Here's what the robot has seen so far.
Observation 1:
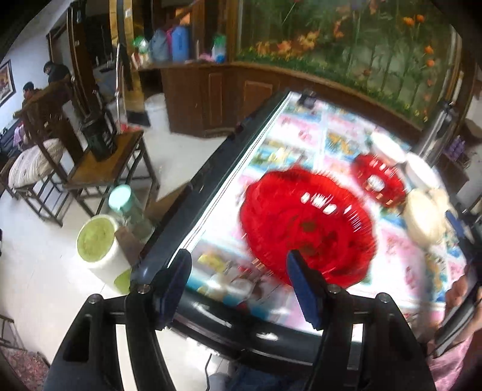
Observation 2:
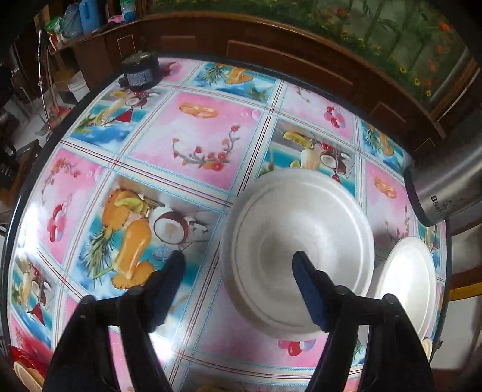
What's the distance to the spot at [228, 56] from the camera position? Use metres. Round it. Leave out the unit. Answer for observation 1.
1.10
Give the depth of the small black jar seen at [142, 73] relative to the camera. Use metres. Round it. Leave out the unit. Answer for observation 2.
0.19
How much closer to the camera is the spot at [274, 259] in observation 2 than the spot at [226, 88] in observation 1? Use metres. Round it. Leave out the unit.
1.18
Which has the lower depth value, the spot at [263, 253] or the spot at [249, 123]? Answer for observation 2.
spot at [263, 253]
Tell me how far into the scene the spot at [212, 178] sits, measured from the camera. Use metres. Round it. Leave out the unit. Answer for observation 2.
0.18
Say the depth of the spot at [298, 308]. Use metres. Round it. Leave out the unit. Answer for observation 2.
0.12
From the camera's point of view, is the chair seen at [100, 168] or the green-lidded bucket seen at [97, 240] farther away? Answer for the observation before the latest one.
chair
